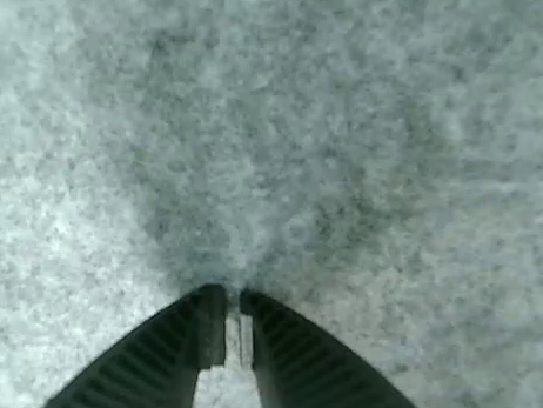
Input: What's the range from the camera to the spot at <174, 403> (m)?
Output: 0.098 m.
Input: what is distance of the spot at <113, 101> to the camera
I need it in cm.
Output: 13.2 cm.
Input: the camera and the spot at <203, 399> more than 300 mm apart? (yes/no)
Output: No.
